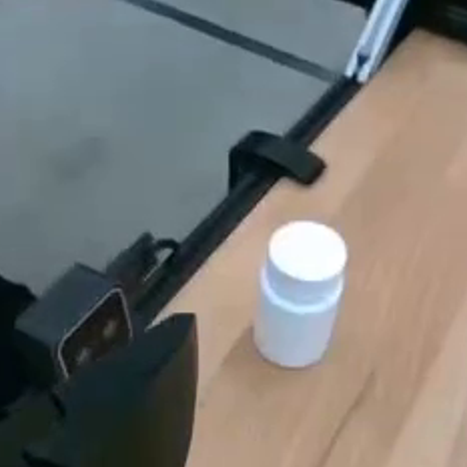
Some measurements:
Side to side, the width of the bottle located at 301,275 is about 35 millimeters.
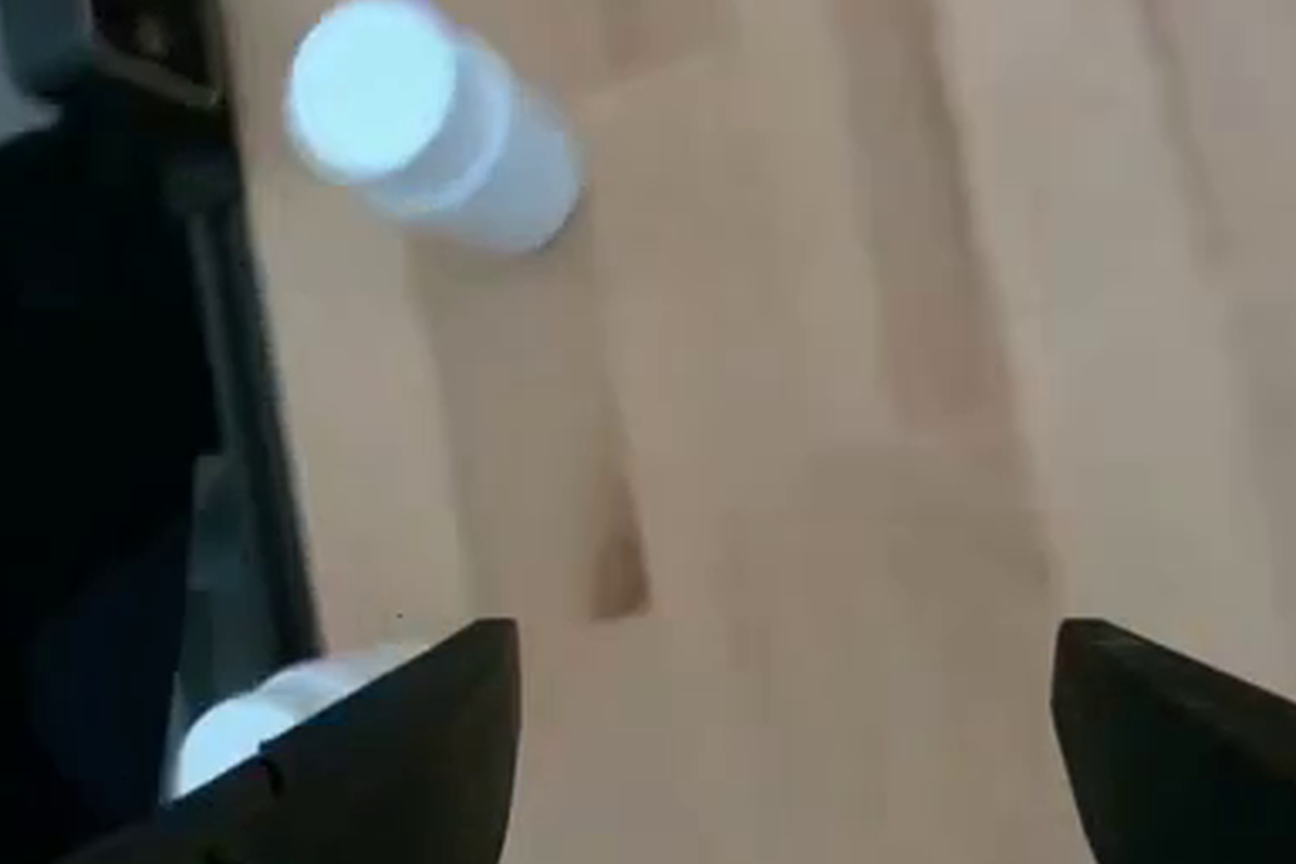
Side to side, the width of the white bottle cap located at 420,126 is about 38 millimeters.
